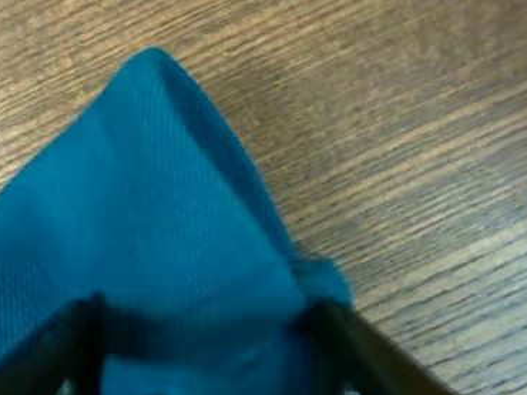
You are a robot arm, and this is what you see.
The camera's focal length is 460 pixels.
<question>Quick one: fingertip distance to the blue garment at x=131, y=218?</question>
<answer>Looks like 2.7 cm.</answer>
